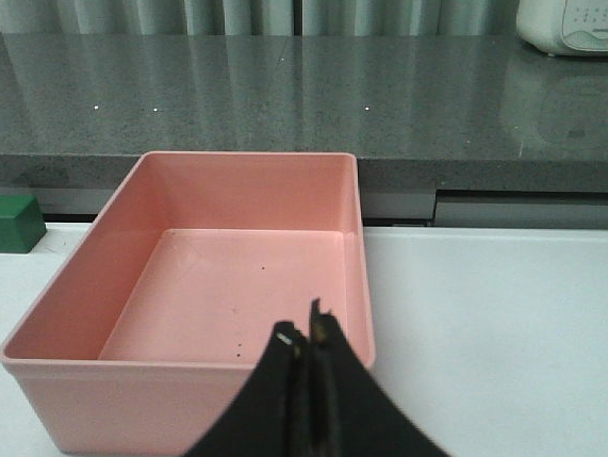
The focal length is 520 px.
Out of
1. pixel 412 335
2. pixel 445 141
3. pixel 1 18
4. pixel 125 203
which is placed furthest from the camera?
pixel 1 18

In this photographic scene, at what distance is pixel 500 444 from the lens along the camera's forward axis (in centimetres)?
39.4

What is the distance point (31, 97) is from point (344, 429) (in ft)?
2.765

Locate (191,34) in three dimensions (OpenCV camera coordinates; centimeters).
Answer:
(-24.3, -41.7, 112.2)

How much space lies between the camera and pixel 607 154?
60.0 cm

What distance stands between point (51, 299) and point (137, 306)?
132 mm

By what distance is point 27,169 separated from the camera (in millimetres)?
618

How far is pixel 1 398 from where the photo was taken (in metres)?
0.430

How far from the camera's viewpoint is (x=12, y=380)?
0.446 metres

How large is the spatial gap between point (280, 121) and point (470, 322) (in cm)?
35.3

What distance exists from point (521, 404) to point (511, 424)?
0.024 metres

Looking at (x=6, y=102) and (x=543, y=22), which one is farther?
(x=543, y=22)

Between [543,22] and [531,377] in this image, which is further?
[543,22]

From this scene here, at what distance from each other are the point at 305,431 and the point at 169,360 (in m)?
0.390

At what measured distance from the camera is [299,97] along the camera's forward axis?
779 mm

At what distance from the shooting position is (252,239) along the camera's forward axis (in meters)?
0.617

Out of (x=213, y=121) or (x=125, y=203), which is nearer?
(x=125, y=203)

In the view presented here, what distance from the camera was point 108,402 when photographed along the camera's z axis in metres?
0.348

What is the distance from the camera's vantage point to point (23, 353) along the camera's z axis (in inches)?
14.07

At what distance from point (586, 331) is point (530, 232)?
16.4 centimetres

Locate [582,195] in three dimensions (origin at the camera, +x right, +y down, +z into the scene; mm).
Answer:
(326, -39, 622)

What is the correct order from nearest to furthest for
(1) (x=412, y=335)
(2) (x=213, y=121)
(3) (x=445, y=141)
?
(1) (x=412, y=335) → (3) (x=445, y=141) → (2) (x=213, y=121)

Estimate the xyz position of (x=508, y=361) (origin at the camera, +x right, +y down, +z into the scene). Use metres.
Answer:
(0.176, 0.114, 0.461)
